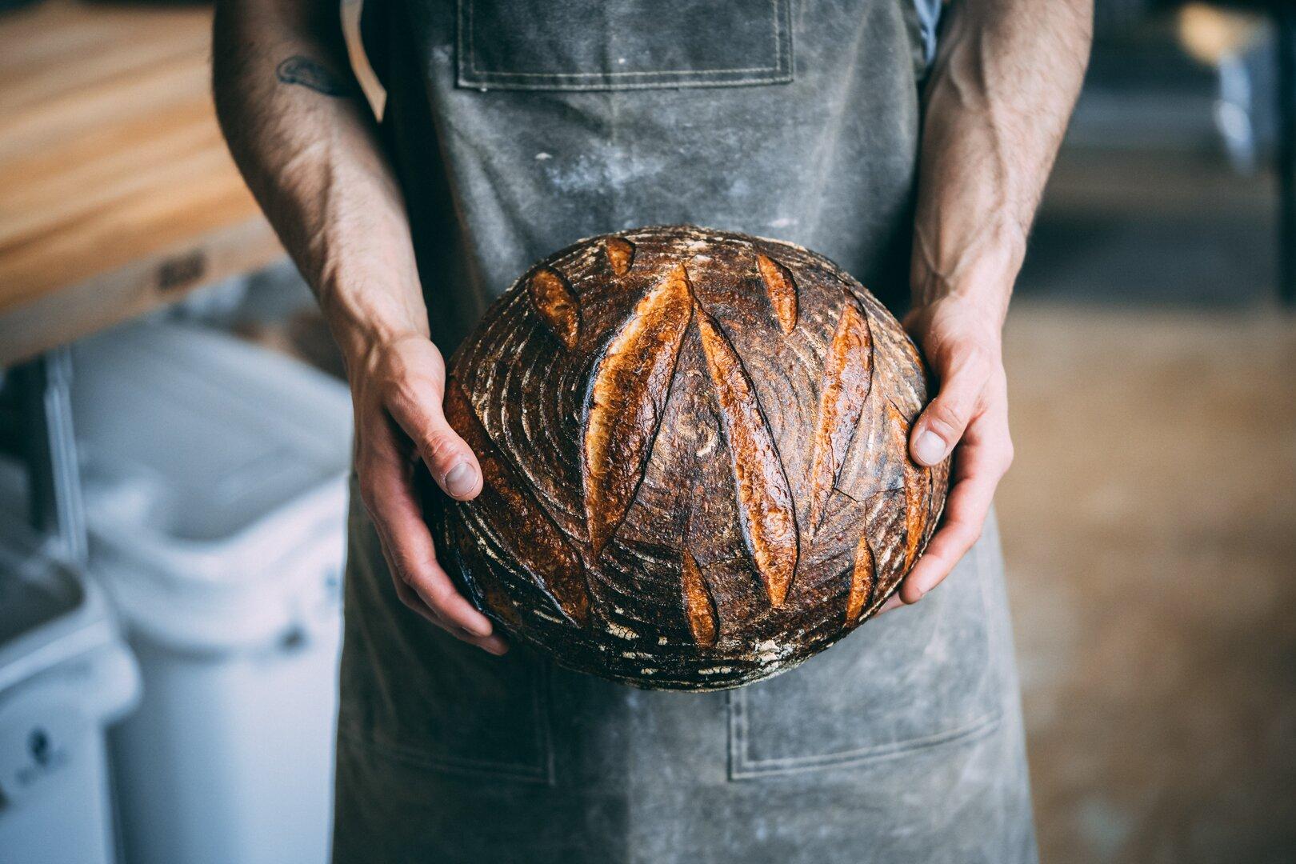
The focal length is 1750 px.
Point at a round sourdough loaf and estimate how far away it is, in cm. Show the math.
Location: (687, 459)
Edges: (434, 517), (948, 466)
Size in the image = sqrt((948 - 434)^2 + (517 - 466)^2) = 517 px
Real size ≈ 27.5 cm
Depth = focal length * real size / size in the image = 1750 * 27.5 / 517 = 93.1 cm
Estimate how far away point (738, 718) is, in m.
1.08
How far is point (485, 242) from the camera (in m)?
1.07
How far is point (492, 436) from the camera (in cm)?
94.0
